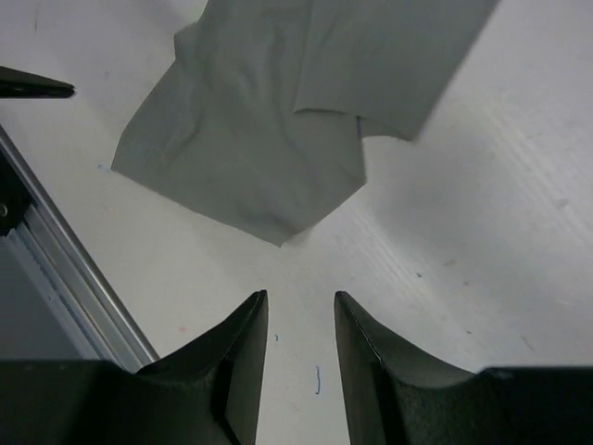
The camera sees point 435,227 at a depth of 21.9 centimeters.
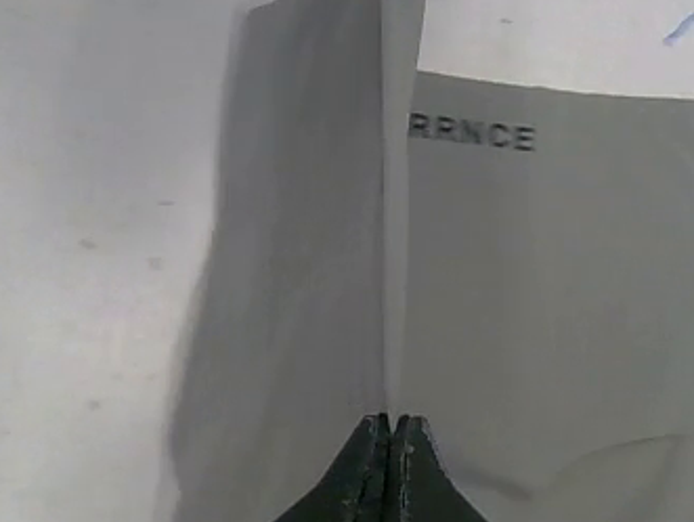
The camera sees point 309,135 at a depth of 24.3 centimeters.
